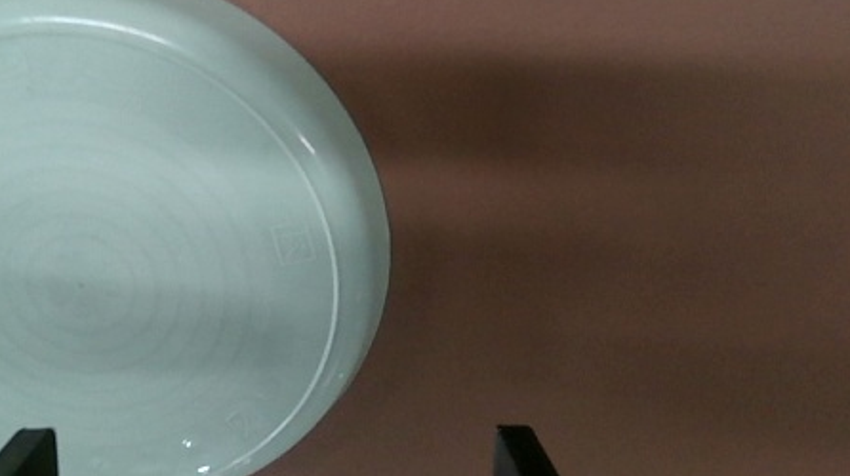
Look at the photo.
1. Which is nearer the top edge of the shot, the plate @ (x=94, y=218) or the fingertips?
The plate @ (x=94, y=218)
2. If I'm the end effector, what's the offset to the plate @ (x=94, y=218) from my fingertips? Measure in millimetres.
Left: 52 mm, up: 44 mm, forward: 42 mm
